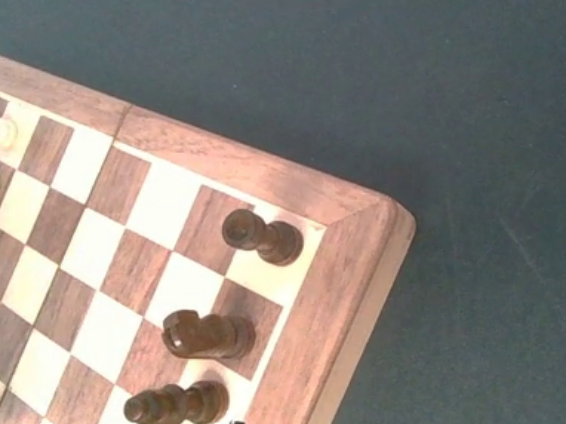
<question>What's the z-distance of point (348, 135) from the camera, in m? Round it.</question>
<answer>around 0.25 meters</answer>
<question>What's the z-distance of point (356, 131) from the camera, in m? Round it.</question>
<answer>around 0.25 meters</answer>
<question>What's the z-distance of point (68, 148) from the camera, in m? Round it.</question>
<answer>around 0.29 meters</answer>
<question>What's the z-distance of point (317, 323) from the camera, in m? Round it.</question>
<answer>around 0.21 meters</answer>
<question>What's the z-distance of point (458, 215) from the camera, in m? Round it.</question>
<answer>around 0.22 meters</answer>
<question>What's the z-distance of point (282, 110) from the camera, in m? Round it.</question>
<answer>around 0.27 meters</answer>
